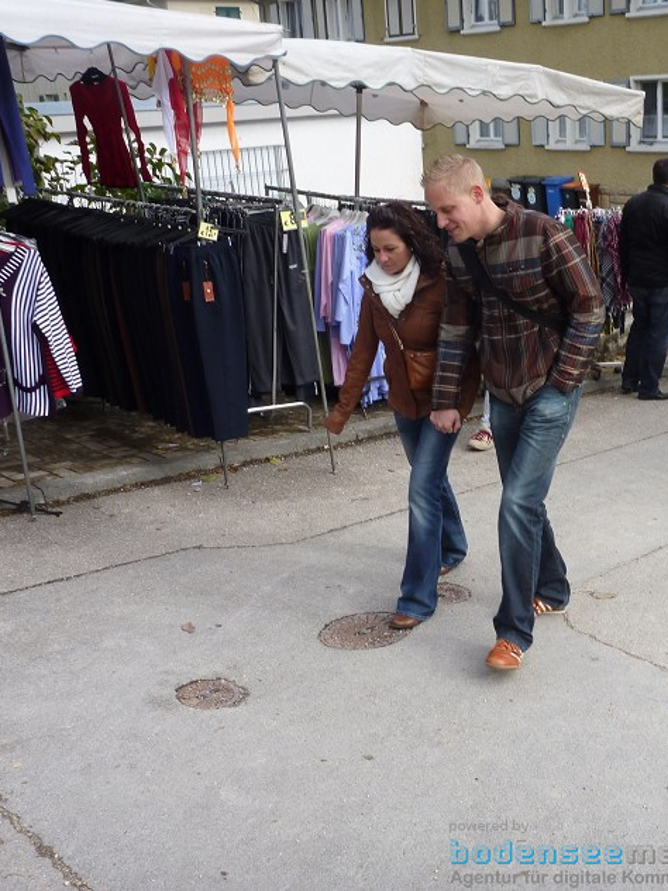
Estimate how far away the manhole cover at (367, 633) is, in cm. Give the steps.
Opposite edges: (319, 641), (406, 632)
Real span ≈ 38.7 cm
Span in the image = √((406 - 319)² + (641 - 632)²) = 87 px
Focal length ≈ 1080 px
Distance from the camera = focal length · real span / span in the image = 1080 · 38.7 / 87 = 480.4 cm
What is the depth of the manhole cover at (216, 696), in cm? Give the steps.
Opposite edges: (175, 696), (248, 692)
Real span ≈ 29.2 cm
Span in the image = √((248 - 175)² + (696 - 692)²) = 73 px
Distance from the camera = focal length · real span / span in the image = 1080 · 29.2 / 73 = 432.0 cm
